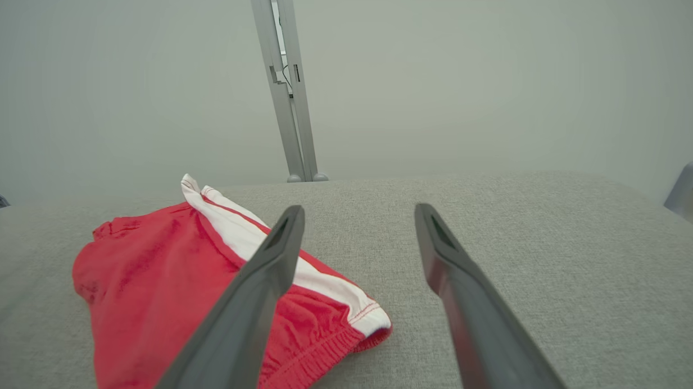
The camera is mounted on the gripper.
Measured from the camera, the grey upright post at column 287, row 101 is 0.63 m away.
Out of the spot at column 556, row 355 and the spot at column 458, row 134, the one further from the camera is the spot at column 458, row 134.
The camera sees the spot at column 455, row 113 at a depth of 0.61 m.
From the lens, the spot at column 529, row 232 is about 0.27 m away.
